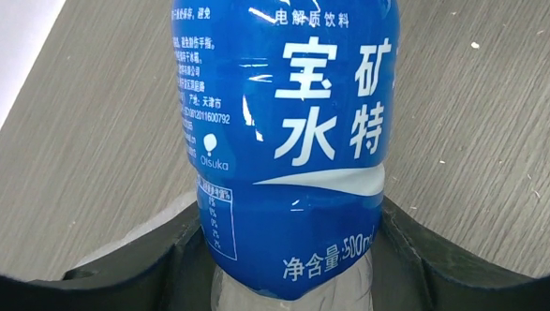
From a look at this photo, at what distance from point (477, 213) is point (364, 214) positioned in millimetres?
171

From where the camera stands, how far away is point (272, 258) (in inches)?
3.60

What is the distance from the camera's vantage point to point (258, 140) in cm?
8.4

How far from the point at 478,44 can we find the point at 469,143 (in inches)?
2.65

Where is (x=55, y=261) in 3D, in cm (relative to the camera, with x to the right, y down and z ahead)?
(-23.0, 11.2, 44.1)

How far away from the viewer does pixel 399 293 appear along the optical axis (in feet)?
0.307

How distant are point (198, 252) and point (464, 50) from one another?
23.3 cm

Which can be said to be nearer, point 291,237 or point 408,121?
point 291,237

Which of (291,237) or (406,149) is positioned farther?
(406,149)

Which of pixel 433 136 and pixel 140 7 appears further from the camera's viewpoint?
pixel 140 7

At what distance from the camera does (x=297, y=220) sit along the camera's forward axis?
0.292ft

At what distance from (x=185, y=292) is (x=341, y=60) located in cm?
6.2

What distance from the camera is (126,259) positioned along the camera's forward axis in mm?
85

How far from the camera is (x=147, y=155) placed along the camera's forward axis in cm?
40.0

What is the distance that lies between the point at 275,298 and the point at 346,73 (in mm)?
55

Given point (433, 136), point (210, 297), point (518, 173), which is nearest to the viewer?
point (210, 297)

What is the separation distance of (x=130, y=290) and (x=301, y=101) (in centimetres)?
4.6

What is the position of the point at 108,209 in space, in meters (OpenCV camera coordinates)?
(-0.165, 0.053, 0.414)

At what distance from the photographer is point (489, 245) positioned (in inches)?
9.03

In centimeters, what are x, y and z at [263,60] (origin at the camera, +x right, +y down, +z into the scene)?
(-0.2, -1.9, 8.0)

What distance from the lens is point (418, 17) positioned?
0.281 metres

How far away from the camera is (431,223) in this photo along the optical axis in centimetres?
24.9

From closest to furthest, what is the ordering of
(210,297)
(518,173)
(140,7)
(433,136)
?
(210,297) < (518,173) < (433,136) < (140,7)
